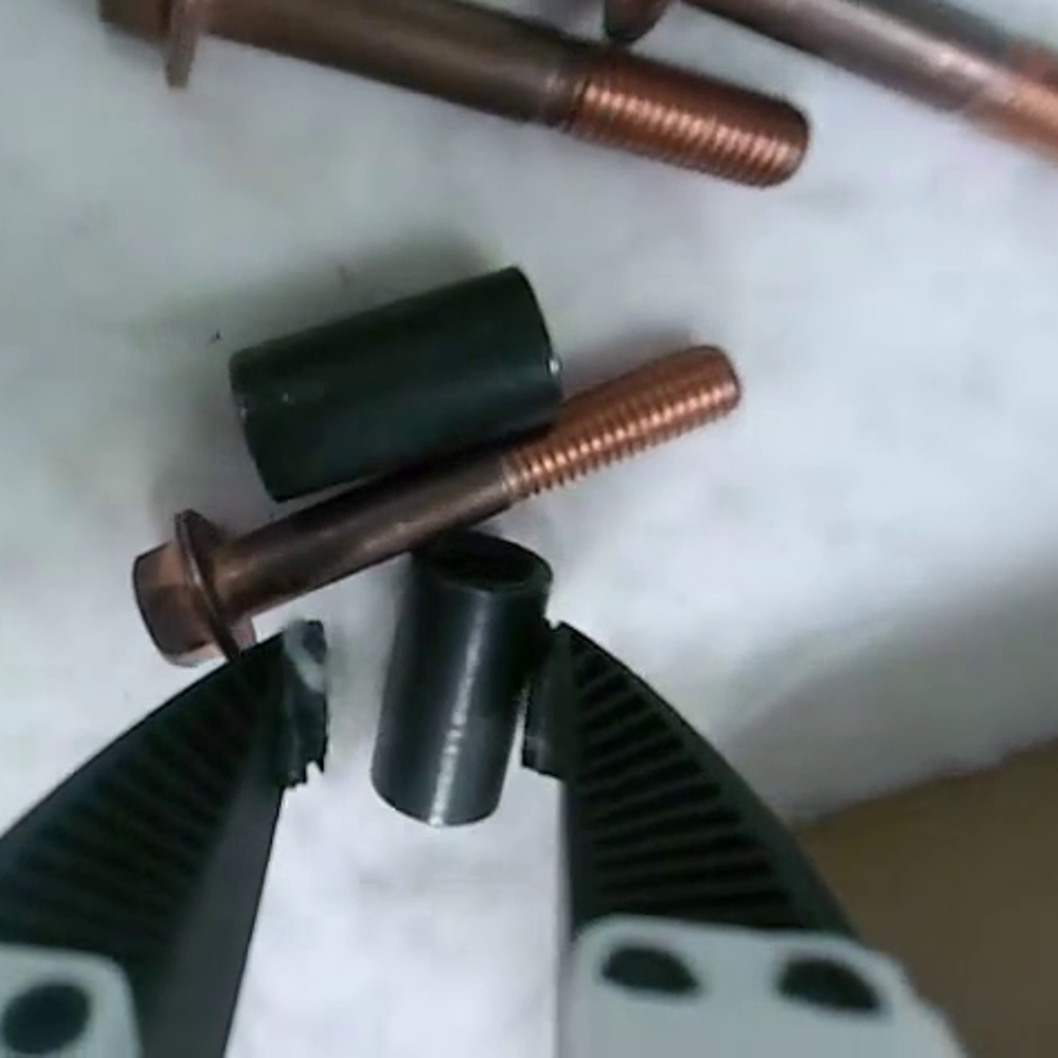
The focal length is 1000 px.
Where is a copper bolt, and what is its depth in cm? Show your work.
Location: (427, 501)
Opposite edges: (141, 612), (706, 346)
Apparent size = √((706 − 141)² + (612 − 346)²) = 624 px
True size ≈ 7.2 cm
Depth = focal length × true size ÷ apparent size = 1000 × 7.2 ÷ 624 = 11.5 cm
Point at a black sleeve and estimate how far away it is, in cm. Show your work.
Location: (460, 681)
Opposite edges: (417, 821), (498, 537)
Apparent size = √((498 − 417)² + (821 − 537)²) = 295 px
True size ≈ 3.6 cm
Depth = focal length × true size ÷ apparent size = 1000 × 3.6 ÷ 295 = 12.2 cm
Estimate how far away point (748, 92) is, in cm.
10.7
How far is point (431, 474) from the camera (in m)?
0.115
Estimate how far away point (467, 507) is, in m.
0.116
